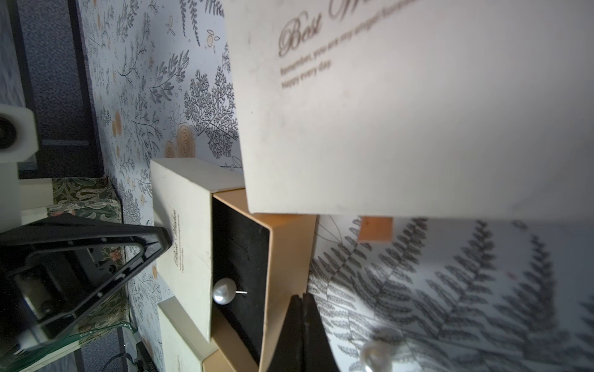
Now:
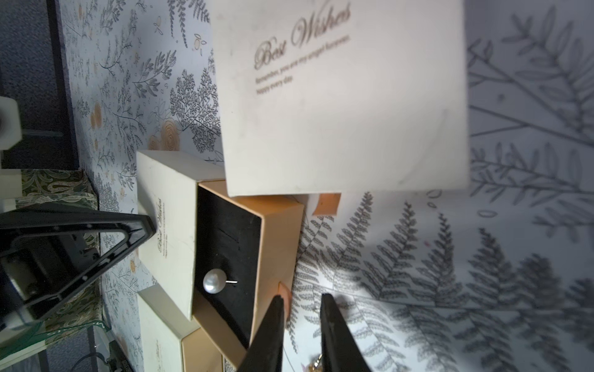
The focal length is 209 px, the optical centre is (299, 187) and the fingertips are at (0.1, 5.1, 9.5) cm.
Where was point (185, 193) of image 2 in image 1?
[199, 204]
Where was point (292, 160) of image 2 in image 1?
[331, 172]
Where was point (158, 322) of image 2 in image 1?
[179, 338]
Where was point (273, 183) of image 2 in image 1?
[308, 200]
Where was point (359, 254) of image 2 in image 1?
[409, 280]
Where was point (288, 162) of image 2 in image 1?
[325, 174]
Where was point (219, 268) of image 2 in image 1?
[229, 278]
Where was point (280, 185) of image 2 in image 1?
[317, 203]
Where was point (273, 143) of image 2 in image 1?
[306, 150]
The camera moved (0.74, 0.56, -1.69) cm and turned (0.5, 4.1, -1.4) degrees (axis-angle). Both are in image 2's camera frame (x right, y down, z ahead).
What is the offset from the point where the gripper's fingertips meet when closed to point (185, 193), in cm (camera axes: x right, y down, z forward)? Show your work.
Match in image 1: (199, 204)
Lens distortion: small
With the camera's turn undone = (199, 204) rotated by (-0.5, -4.1, 1.4) degrees = (179, 204)
Disparity in y = 204 - 193 = 11 px
Pixels from centre = 204 - 187 = 17 px
Depth = (focal length * move down - pixels from centre * move ahead) / disparity = (209 * 0.56 - 17 * (-1.69)) / 11 = (117.04 - (-28.73)) / 11 = 145.77 / 11 = 13.3 cm
Right of the camera = (x - centre x) * depth / focal length = (185 - 299) * 13.3 / 209 = -7.3 cm
Down from the camera = (y - centre y) * depth / focal length = (193 - 187) * 13.3 / 209 = 0.4 cm
Offset = (right, down, depth) - fingertips = (-7.3, 0.4, 13.3) - (0.1, 5.1, 9.5) = (-7.4, -4.7, 3.8) cm
Between the fingers? no
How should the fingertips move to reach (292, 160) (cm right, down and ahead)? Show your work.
Match in image 1: (331, 172)
Lens distortion: small
With the camera's turn undone = (331, 172) rotated by (-0.5, -4.1, 1.4) degrees = (316, 175)
Disparity in x = 316 - 292 = 24 px
Pixels from centre = 316 - 299 = 17 px
Depth = (focal length * move right - pixels from centre * move ahead) / disparity = (209 * 0.74 - 17 * (-1.69)) / 24 = (154.66 - (-28.73)) / 24 = 183.39 / 24 = 7.6 cm
Right of the camera = (x - centre x) * depth / focal length = (292 - 299) * 7.6 / 209 = -0.3 cm
Down from the camera = (y - centre y) * depth / focal length = (160 - 187) * 7.6 / 209 = -1.0 cm
Offset = (right, down, depth) - fingertips = (-0.3, -1.0, 7.6) - (0.1, 5.1, 9.5) = (-0.4, -6.1, -1.9) cm
Between the fingers? no
